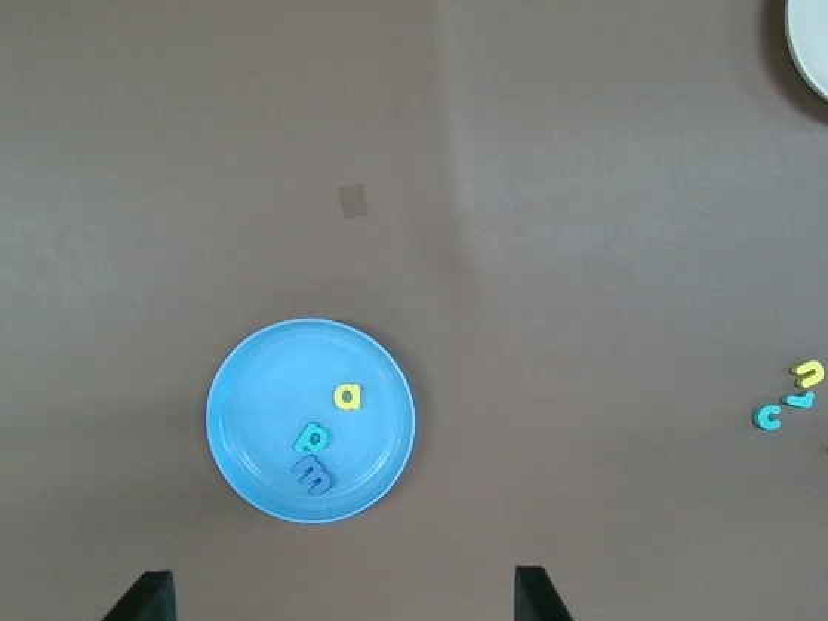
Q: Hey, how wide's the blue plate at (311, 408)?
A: 19.7 centimetres
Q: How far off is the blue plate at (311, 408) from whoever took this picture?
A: 56.1 centimetres
